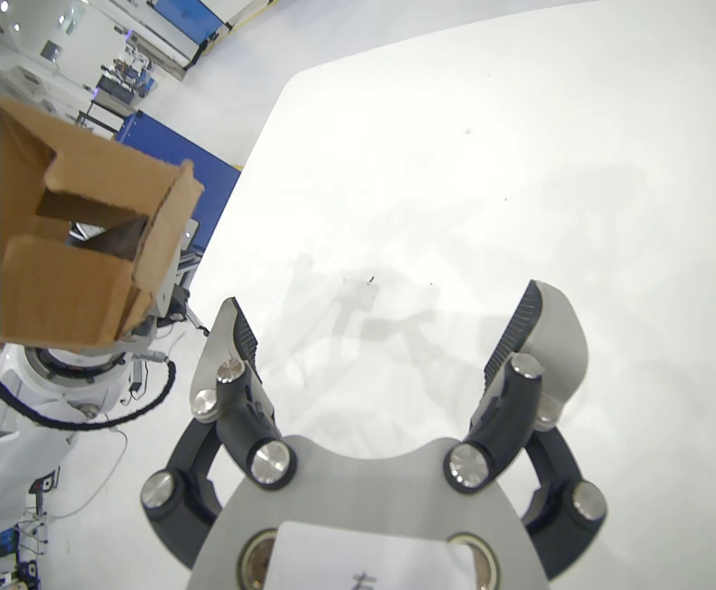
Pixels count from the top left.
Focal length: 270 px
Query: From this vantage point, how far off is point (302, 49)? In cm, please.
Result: Maybe 221.8 centimetres.
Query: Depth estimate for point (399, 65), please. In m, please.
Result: 0.413 metres.
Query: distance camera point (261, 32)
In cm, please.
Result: About 303.8 centimetres.
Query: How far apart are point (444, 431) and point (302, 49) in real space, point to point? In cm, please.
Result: My estimate is 299.6 centimetres.
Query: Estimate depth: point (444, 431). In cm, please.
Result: Maybe 23.8 centimetres.
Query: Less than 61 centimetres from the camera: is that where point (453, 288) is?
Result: Yes.
